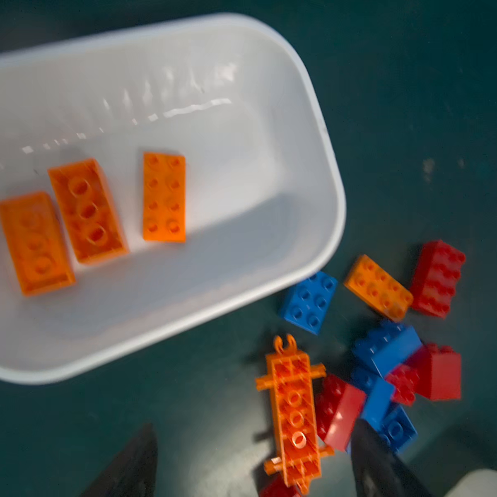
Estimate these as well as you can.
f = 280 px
Getting the TCP in line with the small white tub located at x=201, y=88 takes 3.5 cm to the left and 10.7 cm up.
Getting the TCP in line with the orange brick located at x=27, y=214 takes 15.4 cm to the left and 3.3 cm up.
The gripper's remaining advance to be level with the blue brick located at x=308, y=299 is 13.7 cm.
The long orange cross-shaped lego sits 14.3 cm from the gripper's fingertips.
The left/right displacement of the blue brick located at x=308, y=299 relative to the tool tip is 5.0 cm to the right.
Relative to the camera, the orange brick located at x=27, y=214 sits at a depth of 19.3 cm.
The z-distance from the camera to the small white tub is 20.3 cm.
